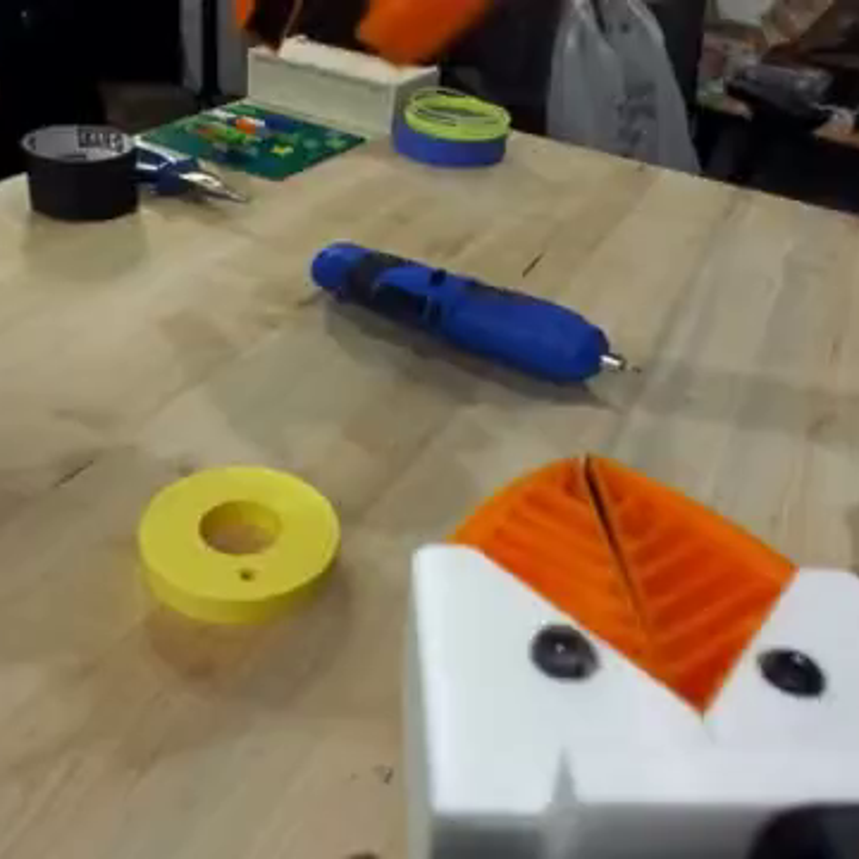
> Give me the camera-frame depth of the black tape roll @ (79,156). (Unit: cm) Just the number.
66.3
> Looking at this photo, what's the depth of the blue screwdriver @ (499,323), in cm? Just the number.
53.4
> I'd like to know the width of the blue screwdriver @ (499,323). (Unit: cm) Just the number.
4.2
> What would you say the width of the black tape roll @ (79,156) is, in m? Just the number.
0.080
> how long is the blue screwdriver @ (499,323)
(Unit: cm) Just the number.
21.8
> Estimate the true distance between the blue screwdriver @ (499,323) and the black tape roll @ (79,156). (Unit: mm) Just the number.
359
